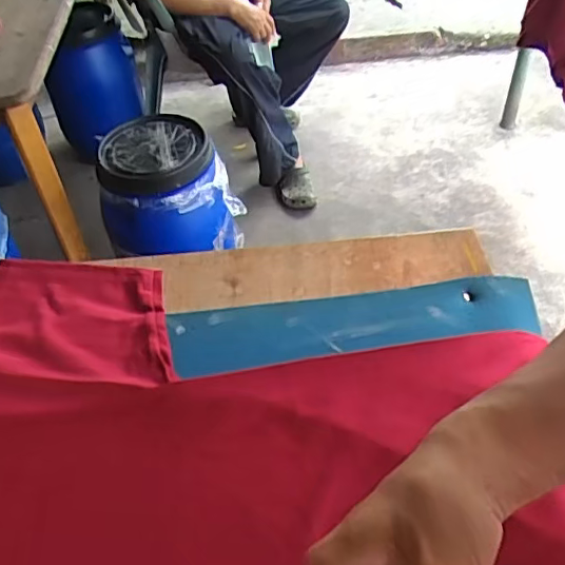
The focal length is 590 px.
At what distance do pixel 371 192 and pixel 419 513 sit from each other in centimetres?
172.3

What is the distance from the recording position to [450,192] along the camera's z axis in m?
1.909

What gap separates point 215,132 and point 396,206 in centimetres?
71.5

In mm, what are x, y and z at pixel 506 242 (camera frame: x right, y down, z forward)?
(645, -116, 1765)

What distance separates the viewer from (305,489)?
17.09 inches

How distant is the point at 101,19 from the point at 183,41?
34.9 cm

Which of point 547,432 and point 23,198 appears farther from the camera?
point 23,198

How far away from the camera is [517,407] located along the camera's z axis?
310 millimetres

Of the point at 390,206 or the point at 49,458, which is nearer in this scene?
the point at 49,458

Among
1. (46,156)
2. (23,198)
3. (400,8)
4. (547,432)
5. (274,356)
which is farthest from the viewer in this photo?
(400,8)

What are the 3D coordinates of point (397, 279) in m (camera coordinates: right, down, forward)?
(0.108, -0.003, 0.571)

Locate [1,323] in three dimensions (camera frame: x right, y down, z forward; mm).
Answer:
(-264, 38, 542)

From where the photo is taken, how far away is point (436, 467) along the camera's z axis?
0.274m

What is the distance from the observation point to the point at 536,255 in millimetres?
1715

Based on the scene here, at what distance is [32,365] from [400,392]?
309mm

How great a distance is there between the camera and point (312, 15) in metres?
1.943

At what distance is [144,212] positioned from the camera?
1298 mm

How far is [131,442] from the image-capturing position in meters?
0.450

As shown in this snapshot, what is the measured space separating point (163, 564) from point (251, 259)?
0.285 meters

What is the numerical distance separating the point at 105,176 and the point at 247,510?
0.975 meters

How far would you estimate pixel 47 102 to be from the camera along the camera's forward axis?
210.2cm

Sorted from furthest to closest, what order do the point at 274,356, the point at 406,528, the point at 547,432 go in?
the point at 274,356
the point at 547,432
the point at 406,528

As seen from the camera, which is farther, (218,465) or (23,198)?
(23,198)
